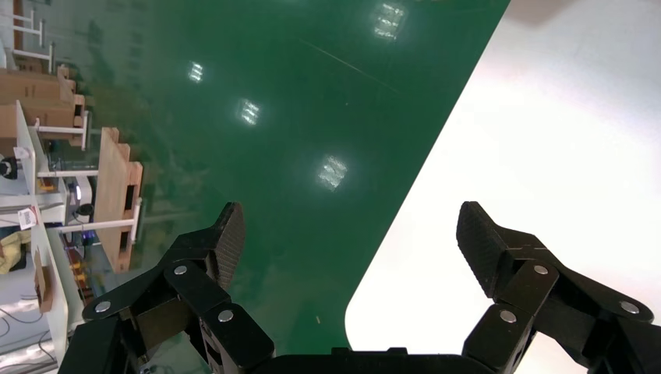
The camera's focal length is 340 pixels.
- What depth does the camera see the spot at [606, 165] at?
- 26.3 centimeters
- What depth does the camera see the spot at [577, 23] at?
- 27.0 centimeters
- What depth does the camera see the spot at [642, 243] at?
- 25.3 centimeters
- What depth does the camera see the spot at [521, 174] at?
- 30.3 centimeters
